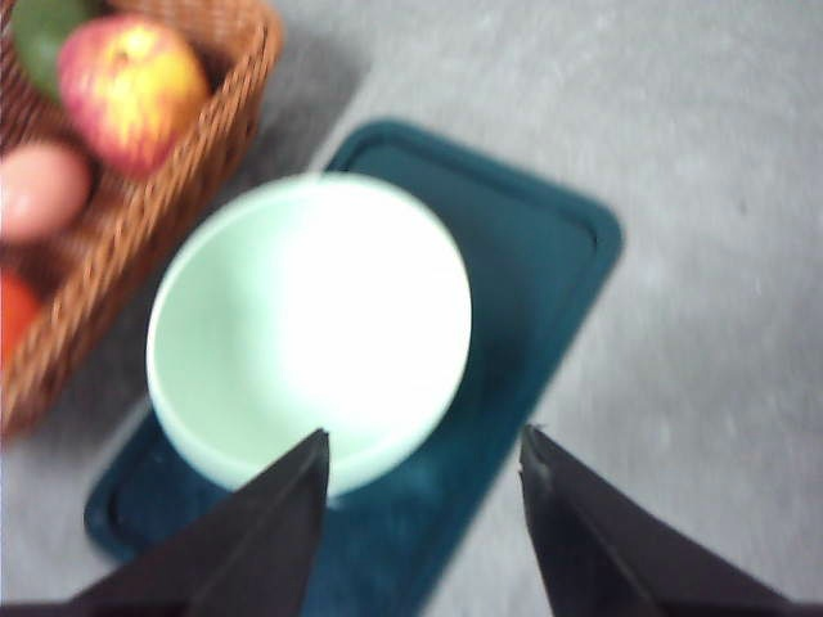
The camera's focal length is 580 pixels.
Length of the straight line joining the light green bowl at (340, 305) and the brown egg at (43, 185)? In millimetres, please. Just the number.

173

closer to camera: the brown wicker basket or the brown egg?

brown wicker basket

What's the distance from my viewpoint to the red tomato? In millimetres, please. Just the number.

275

